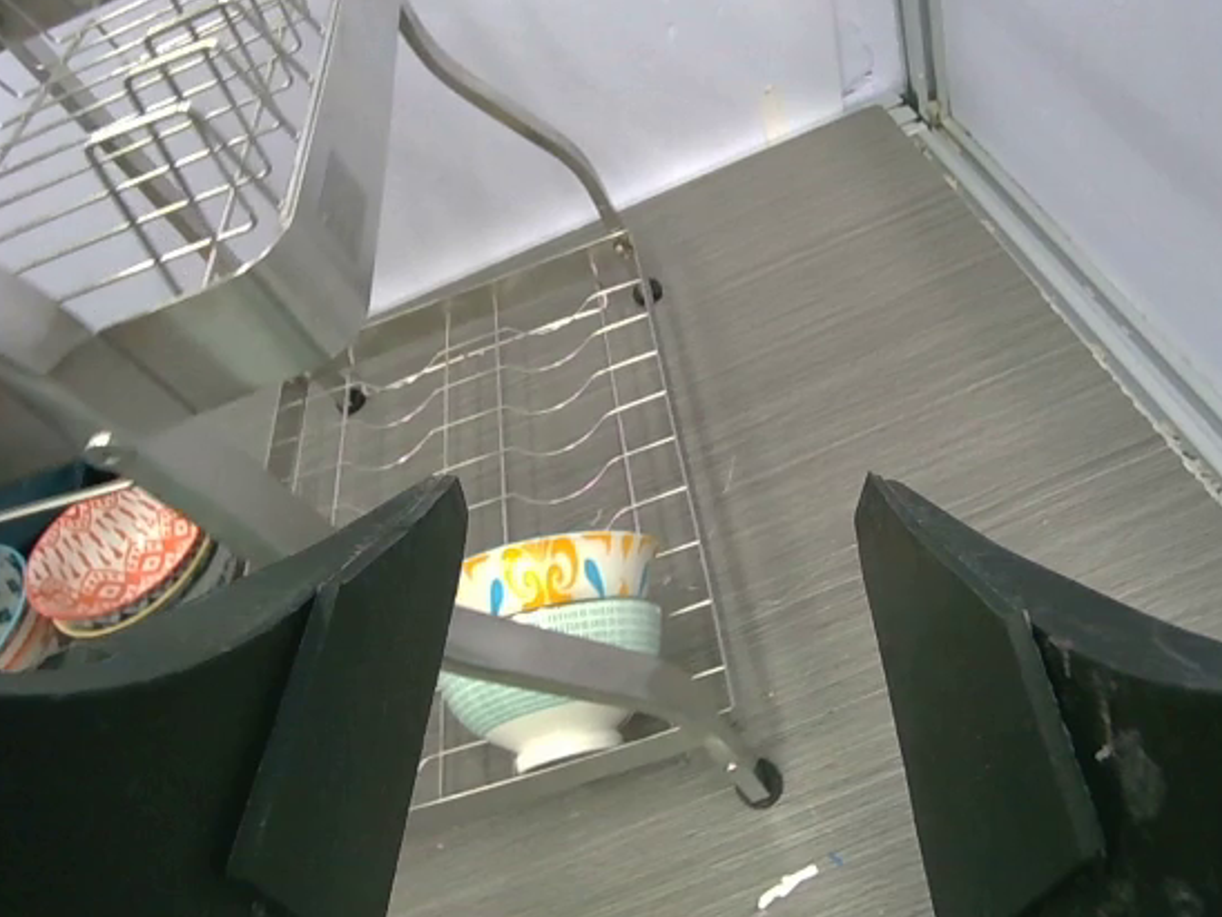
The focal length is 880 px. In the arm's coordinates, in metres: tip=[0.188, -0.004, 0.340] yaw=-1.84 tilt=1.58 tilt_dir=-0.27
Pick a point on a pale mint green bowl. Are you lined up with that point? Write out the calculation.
Pale mint green bowl: at (540, 728)
Going straight down, the gripper lands at: (889, 896)
Offset right in the image: about -0.134 m
Offset up in the image: about 0.057 m
Image right, in the arm's axes = (cos(yaw), sin(yaw)) = (cos(-1.84), sin(-1.84)) = (-0.266, -0.964)
Image up, in the arm's axes = (-sin(yaw), cos(yaw)) = (0.964, -0.266)
Move = offset right * image right + offset up * image up = -0.134 * (-0.266, -0.964) + 0.057 * (0.964, -0.266) = (0.091, 0.114) m
Target = tip + move = (0.188, -0.004) + (0.091, 0.114) = (0.279, 0.110) m
Distance to move = sqrt(0.091^2 + 0.114^2) = 0.146 m
Lined up (within 0.02 m)? 0.146 >= 0.02, so no
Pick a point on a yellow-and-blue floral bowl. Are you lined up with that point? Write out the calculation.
Yellow-and-blue floral bowl: at (516, 578)
Going straight down, the gripper lands at: (889, 896)
Offset right in the image: about -0.139 m
Offset up in the image: about 0.116 m
Image right, in the arm's axes = (cos(yaw), sin(yaw)) = (cos(-1.84), sin(-1.84)) = (-0.266, -0.964)
Image up, in the arm's axes = (-sin(yaw), cos(yaw)) = (0.964, -0.266)
Move = offset right * image right + offset up * image up = -0.139 * (-0.266, -0.964) + 0.116 * (0.964, -0.266) = (0.149, 0.103) m
Target = tip + move = (0.188, -0.004) + (0.149, 0.103) = (0.337, 0.099) m
Distance to move = sqrt(0.149^2 + 0.103^2) = 0.181 m
Lined up (within 0.02 m)? 0.181 >= 0.02, so no
